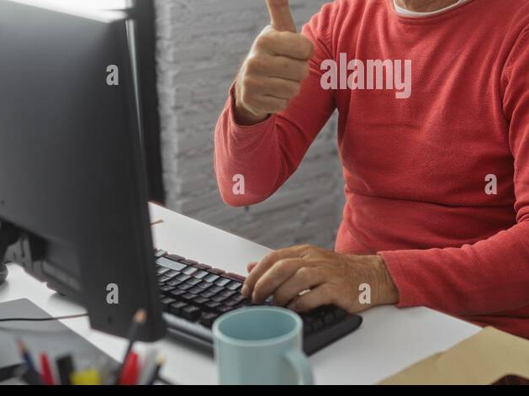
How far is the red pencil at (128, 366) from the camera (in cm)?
80.3
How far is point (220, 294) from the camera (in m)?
1.103
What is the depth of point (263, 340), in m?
0.851
